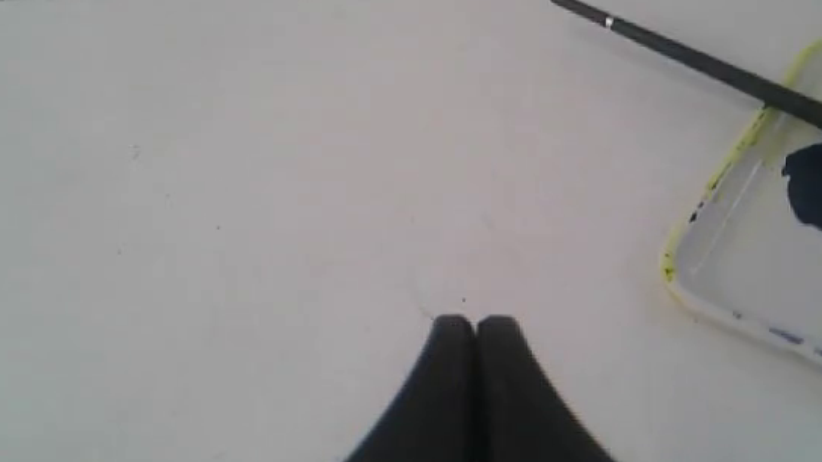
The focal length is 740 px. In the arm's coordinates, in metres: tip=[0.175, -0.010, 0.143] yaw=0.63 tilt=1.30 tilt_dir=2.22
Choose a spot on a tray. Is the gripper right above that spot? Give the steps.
Tray: at (744, 264)
Spot straight below the gripper: below the picture
Error right in the picture ≈ 0.115 m
Error up in the picture ≈ 0.171 m
Picture right, in the arm's axes = (cos(yaw), sin(yaw)) = (cos(0.63), sin(0.63)) = (0.808, 0.589)
Picture up, in the arm's axes = (-sin(yaw), cos(yaw)) = (-0.589, 0.808)
Move = error right × picture right + error up × picture up = 0.115 × (0.808, 0.589) + 0.171 × (-0.589, 0.808) = (-0.008, 0.206) m
Goal = tip + move = (0.175, -0.010) + (-0.008, 0.206) = (0.167, 0.196) m
Length of the move = √((-0.008)² + 0.206²) = 0.206 m
Lined up (within 0.02 m)? 0.206 ≥ 0.02, so no
